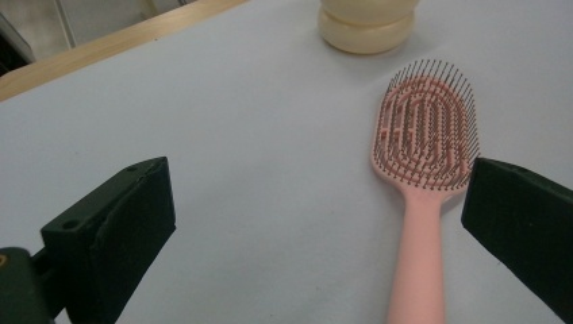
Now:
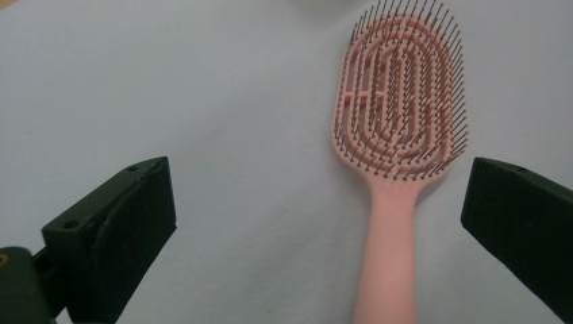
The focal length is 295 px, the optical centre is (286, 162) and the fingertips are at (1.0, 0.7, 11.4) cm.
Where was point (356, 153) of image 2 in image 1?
[391, 169]
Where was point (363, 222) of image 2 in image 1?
[398, 224]
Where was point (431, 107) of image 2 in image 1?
[451, 142]
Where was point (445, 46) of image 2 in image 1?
[460, 99]
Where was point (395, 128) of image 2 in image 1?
[422, 154]
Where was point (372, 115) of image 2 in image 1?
[404, 144]
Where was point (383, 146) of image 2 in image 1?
[413, 165]
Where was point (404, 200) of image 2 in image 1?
[432, 204]
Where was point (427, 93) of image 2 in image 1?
[447, 132]
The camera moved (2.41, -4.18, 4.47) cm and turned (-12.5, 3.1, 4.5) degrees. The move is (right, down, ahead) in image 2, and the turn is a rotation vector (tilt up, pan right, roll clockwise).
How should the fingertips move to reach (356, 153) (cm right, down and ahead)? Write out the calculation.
In image 1: (391, 169)
Lens distortion: small
Without the rotation = (391, 169) rotated by (12.5, -3.1, -4.5) degrees = (373, 97)
Shift in y = 97 - 153 = -56 px
Pixels from centre = 97 - 162 = -65 px
Depth = (focal length × move down - pixels from centre × move ahead) / shift = (295 × (-4.18) - (-65) × 4.47) / (-56) = (-1233.1 - (-290.55)) / (-56) = -942.55 / (-56) = 16.8 cm
Right of the camera = (x - centre x) × depth / focal length = (356 - 286) × 16.8 / 295 = 4.0 cm
Down from the camera = (y - centre y) × depth / focal length = (153 - 162) × 16.8 / 295 = -0.5 cm
Offset = (right, down, depth) - fingertips = (4.0, -0.5, 16.8) - (1.0, 0.7, 11.4) = (3.0, -1.2, 5.4) cm
Would the fingertips close on that exact spot? no
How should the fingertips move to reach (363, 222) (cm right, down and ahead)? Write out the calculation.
In image 1: (398, 224)
Lens distortion: small
Without the rotation = (398, 224) rotated by (12.5, -3.1, -4.5) degrees = (380, 150)
Shift in y = 150 - 222 = -72 px
Pixels from centre = 150 - 162 = -12 px
Depth = (focal length × move down - pixels from centre × move ahead) / shift = (295 × (-4.18) - (-12) × 4.47) / (-72) = (-1233.1 - (-53.64)) / (-72) = -1179.46 / (-72) = 16.4 cm
Right of the camera = (x - centre x) × depth / focal length = (363 - 286) × 16.4 / 295 = 4.3 cm
Down from the camera = (y - centre y) × depth / focal length = (222 - 162) × 16.4 / 295 = 3.3 cm
Offset = (right, down, depth) - fingertips = (4.3, 3.3, 16.4) - (1.0, 0.7, 11.4) = (3.3, 2.6, 5.0) cm
Would the fingertips close on that exact spot? no
